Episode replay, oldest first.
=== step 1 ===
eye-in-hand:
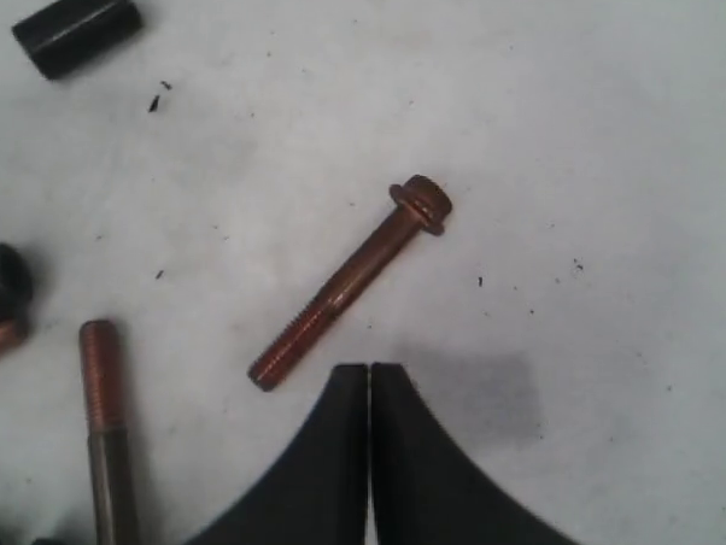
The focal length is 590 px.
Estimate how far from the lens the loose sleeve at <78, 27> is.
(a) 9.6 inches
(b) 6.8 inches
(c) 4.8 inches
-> (b)
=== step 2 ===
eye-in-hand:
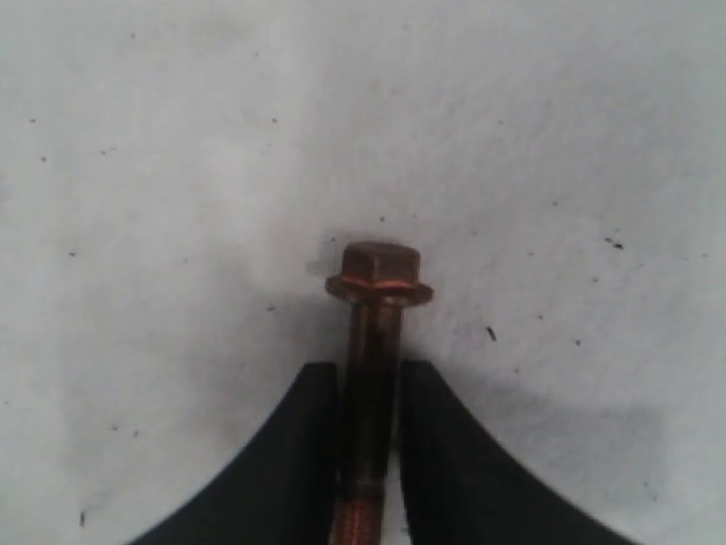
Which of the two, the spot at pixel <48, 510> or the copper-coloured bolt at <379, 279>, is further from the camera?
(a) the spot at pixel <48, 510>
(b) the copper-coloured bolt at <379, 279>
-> (a)
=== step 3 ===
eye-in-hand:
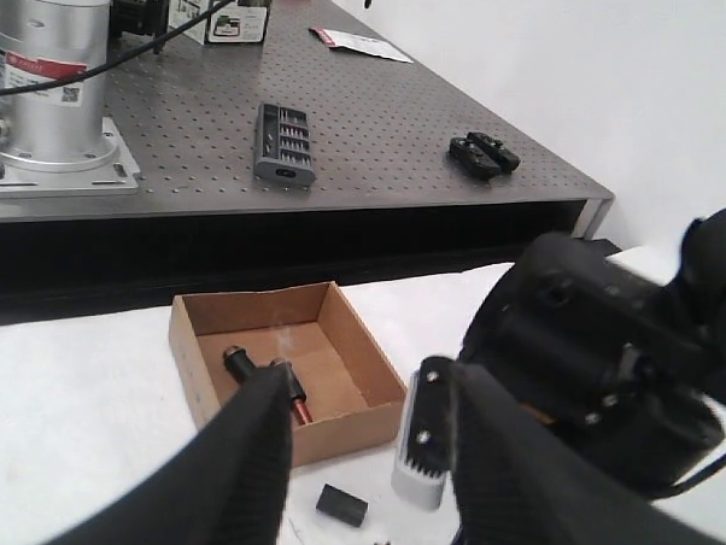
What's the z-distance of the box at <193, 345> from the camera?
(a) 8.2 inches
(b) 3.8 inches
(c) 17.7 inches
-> (c)
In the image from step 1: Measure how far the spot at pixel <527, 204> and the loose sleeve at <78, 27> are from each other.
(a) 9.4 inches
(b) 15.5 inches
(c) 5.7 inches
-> (c)
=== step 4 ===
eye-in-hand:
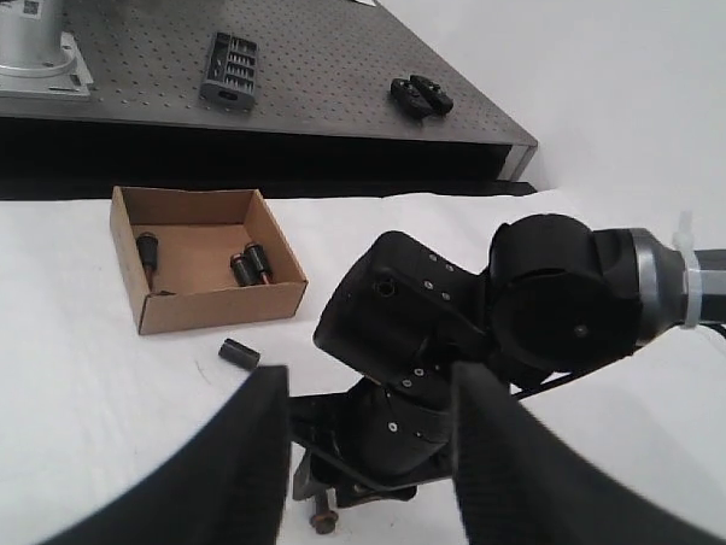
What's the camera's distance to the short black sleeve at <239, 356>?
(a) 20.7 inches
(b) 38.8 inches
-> (a)
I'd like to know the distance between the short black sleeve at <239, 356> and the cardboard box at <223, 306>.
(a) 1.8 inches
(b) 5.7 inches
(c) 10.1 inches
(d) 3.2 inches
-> (a)
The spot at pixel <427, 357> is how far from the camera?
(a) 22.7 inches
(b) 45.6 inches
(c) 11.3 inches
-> (c)
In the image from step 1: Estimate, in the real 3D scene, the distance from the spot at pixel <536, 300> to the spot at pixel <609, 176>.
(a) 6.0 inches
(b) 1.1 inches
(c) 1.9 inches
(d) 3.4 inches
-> (c)
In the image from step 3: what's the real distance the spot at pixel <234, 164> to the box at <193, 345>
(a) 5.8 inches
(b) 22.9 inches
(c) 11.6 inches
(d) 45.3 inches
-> (c)
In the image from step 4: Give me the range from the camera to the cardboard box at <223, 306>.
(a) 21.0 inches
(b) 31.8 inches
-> (a)
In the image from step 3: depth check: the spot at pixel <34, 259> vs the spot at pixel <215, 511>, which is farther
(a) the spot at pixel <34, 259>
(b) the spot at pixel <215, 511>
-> (a)
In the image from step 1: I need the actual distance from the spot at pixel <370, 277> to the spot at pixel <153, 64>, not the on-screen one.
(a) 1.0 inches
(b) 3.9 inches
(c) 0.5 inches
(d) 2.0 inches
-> (b)
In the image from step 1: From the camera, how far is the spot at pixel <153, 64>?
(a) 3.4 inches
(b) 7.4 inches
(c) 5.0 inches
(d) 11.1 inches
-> (b)
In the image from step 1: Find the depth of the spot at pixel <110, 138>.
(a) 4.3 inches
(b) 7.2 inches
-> (b)
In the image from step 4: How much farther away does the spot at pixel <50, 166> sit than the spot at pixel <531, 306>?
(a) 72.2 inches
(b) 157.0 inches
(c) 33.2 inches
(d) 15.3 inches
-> (d)
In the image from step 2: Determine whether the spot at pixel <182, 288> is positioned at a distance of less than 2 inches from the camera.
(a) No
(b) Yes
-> (a)
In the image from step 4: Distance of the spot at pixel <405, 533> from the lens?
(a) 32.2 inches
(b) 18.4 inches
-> (b)
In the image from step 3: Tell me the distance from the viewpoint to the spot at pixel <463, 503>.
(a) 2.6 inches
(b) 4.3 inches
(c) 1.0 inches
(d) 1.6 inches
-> (b)
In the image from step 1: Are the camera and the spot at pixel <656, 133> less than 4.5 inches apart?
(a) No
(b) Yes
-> (a)
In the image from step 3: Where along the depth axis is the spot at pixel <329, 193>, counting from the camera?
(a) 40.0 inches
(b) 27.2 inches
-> (b)
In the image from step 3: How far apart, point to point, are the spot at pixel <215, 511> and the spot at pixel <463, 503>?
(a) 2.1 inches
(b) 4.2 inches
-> (a)
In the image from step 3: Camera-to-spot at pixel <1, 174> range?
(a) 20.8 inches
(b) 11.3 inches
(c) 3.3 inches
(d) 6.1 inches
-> (a)
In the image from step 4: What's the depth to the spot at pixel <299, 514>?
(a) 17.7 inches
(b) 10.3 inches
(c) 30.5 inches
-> (a)
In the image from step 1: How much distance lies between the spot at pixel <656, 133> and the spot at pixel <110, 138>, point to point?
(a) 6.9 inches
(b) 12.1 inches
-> (a)
